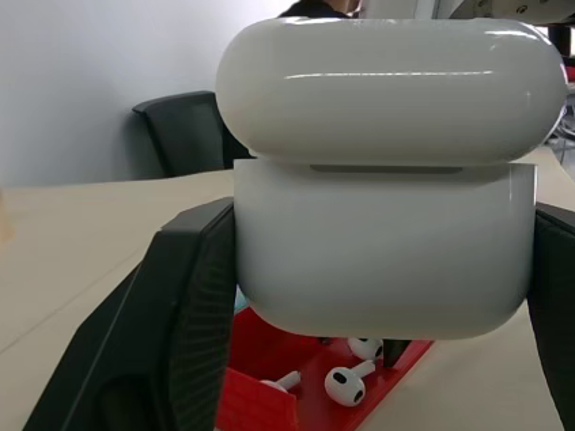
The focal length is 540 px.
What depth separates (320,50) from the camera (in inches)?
3.08

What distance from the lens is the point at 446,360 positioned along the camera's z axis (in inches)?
11.49

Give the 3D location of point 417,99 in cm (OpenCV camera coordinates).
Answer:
(1.9, -1.7, 7.5)

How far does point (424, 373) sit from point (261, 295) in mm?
220

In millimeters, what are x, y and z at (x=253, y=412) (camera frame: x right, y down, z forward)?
(-14, 87, 243)

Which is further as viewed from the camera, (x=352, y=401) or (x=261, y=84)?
(x=352, y=401)

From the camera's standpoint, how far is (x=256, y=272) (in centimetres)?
9.1

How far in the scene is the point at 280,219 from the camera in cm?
8.8

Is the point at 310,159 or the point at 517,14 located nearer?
the point at 310,159

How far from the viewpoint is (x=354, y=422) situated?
0.809ft

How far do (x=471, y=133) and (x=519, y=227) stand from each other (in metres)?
0.019

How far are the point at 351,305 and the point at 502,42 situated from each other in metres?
0.047

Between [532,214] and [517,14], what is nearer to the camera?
[532,214]

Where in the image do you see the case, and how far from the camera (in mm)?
(384, 196), 85 mm

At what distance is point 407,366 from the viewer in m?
0.284

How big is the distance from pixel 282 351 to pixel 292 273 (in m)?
0.228

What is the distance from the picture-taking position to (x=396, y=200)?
8.5cm

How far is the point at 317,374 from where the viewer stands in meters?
0.291
